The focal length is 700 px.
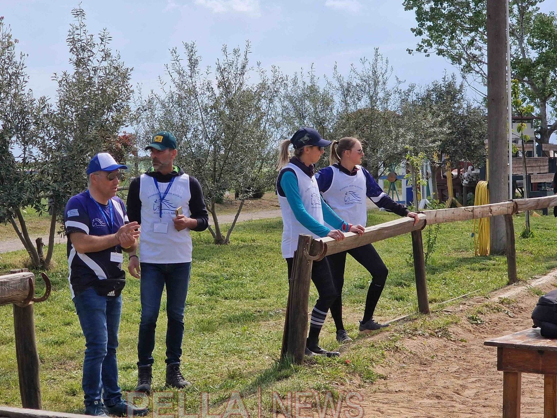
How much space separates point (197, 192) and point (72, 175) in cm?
678

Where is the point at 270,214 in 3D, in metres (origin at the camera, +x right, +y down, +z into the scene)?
(-0.31, 0.20, 27.77)

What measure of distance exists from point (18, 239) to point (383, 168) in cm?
1253

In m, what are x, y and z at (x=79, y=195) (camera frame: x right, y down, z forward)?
(-1.30, -0.08, 4.53)

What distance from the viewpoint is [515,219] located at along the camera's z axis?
19.3 m

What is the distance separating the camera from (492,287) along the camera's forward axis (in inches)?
363

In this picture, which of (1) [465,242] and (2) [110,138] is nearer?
(2) [110,138]

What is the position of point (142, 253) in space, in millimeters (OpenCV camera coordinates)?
(-1017, 335, 5222)

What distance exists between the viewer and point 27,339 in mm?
4220

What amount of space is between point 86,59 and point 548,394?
10.1m

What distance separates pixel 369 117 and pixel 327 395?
64.0 feet

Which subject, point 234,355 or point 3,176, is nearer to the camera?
point 234,355

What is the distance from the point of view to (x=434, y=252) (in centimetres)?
1349

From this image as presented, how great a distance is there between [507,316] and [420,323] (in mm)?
1348

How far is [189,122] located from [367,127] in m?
9.07

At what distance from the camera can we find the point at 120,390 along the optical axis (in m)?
4.82

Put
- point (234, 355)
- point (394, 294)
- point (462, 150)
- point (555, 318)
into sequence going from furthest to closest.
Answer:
point (462, 150) > point (394, 294) > point (234, 355) > point (555, 318)

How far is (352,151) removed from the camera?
21.0 ft

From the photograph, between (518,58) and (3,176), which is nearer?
(3,176)

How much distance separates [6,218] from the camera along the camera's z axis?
11.5 m

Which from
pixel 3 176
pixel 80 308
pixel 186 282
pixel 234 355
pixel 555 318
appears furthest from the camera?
pixel 3 176

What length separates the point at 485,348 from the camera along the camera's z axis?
6.75 meters

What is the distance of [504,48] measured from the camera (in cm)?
1163
